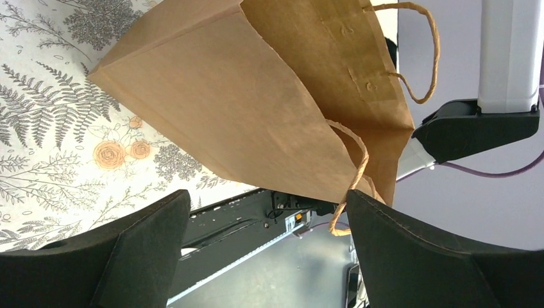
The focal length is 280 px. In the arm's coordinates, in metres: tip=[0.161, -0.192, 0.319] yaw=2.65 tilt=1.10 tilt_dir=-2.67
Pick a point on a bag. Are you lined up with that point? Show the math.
Bag: pixel (237, 72)
Spot straight below the gripper: (93, 161)
Error right in the picture ~ 0.015 m
Error up in the picture ~ 0.073 m
Picture right, in the arm's axes = (cos(yaw), sin(yaw)) = (cos(2.65), sin(2.65)) = (-0.882, 0.472)
Picture up, in the arm's axes = (-sin(yaw), cos(yaw)) = (-0.472, -0.882)
Move = error right * picture right + error up * picture up = 0.015 * (-0.882, 0.472) + 0.073 * (-0.472, -0.882) = (-0.048, -0.057) m
Target = tip + move = (0.161, -0.192) + (-0.048, -0.057) = (0.113, -0.249) m
Distance to move = sqrt((-0.048)**2 + (-0.057)**2) = 0.075 m
Lined up (within 0.02 m)? 0.075 >= 0.02, so no
